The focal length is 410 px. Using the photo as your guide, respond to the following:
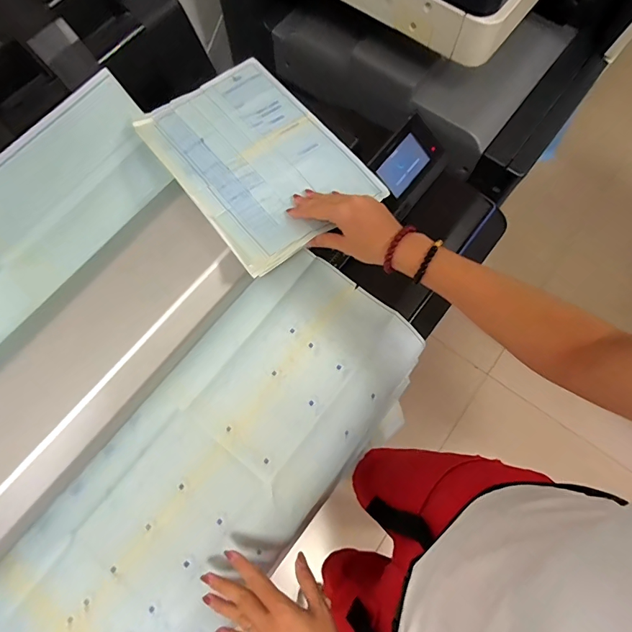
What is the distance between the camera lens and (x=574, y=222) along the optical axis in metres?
1.958

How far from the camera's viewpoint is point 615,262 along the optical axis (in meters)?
1.949

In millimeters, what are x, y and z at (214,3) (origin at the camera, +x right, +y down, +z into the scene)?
(-256, -792, 1041)

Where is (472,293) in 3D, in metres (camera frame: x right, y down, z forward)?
(0.171, -0.025, 0.449)

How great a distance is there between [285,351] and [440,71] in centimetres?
61.6

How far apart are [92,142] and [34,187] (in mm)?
106

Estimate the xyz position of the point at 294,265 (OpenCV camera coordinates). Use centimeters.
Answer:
(-3.2, -7.6, 62.6)

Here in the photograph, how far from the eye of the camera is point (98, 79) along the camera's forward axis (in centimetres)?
58.7

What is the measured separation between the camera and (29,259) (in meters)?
0.590

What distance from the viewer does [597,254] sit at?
1.971 meters

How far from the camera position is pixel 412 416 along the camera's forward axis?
1478 millimetres

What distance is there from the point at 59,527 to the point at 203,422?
21.6 cm

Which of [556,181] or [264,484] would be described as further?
[556,181]

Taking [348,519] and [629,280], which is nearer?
[348,519]

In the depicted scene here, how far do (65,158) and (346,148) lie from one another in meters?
0.407

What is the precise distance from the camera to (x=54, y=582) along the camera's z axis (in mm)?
508

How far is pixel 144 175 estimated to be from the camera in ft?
2.188

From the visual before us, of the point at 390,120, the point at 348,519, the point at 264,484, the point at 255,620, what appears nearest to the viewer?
the point at 255,620

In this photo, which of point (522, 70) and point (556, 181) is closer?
point (522, 70)

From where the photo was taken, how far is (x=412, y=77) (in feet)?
2.570

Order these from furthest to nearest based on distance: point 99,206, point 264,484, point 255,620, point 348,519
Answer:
point 348,519 → point 99,206 → point 264,484 → point 255,620

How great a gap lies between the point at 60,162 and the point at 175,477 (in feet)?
1.557

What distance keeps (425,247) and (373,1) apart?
49.6 centimetres
